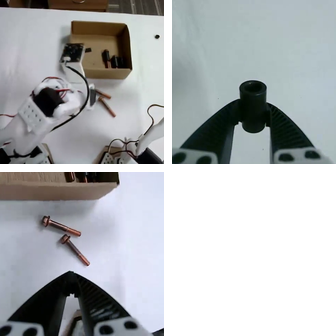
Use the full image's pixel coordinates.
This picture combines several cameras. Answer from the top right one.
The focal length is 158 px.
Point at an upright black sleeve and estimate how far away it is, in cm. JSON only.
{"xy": [253, 104], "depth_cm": 11.9}
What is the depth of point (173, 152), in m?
0.08
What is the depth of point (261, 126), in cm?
13.2
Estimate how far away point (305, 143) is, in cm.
8.8
